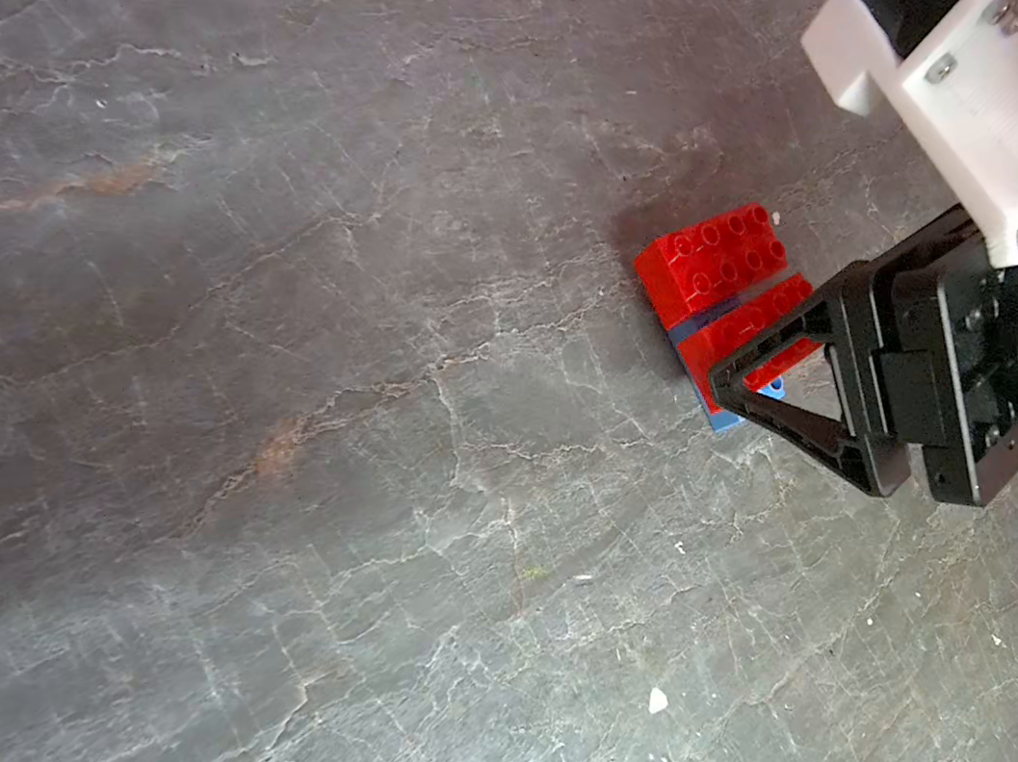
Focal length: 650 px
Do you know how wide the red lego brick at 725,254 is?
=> 0.032 meters
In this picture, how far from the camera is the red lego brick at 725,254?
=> 0.279 meters
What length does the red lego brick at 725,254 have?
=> 0.063 meters
